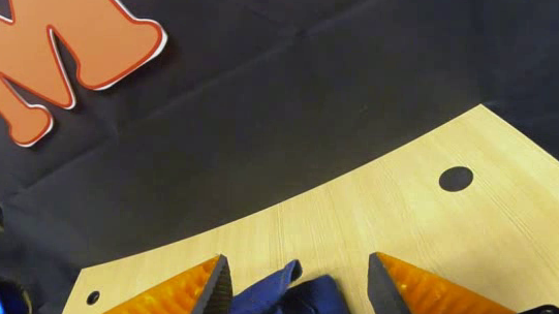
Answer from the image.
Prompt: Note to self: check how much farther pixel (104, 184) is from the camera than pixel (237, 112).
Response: roughly 0.070 m

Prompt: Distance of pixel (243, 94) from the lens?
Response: roughly 0.422 m

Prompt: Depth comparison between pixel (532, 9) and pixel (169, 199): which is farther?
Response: pixel (169, 199)

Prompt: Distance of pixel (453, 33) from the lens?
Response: roughly 0.382 m

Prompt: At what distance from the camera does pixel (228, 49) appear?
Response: roughly 0.373 m

